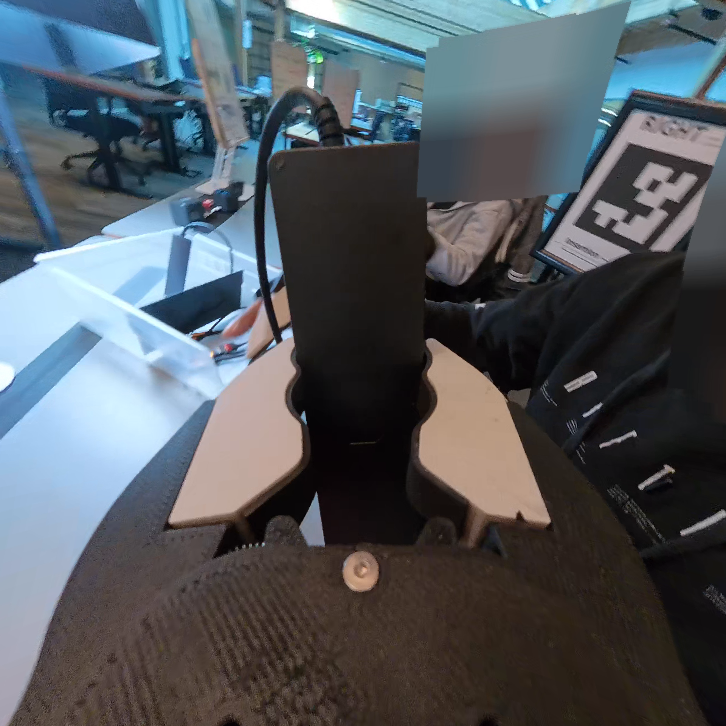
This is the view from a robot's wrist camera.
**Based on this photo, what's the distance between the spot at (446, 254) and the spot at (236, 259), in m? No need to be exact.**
0.67 m

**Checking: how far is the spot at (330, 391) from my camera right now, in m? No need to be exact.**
0.11 m

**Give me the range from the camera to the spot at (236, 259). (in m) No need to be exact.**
0.52 m

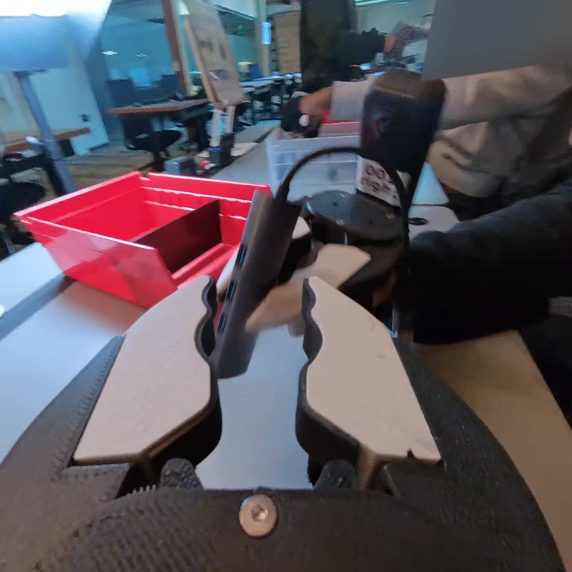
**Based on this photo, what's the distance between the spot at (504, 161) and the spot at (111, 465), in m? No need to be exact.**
1.05 m

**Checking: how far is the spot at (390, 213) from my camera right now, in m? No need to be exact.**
0.24 m

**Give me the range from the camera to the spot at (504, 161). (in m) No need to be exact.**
0.86 m

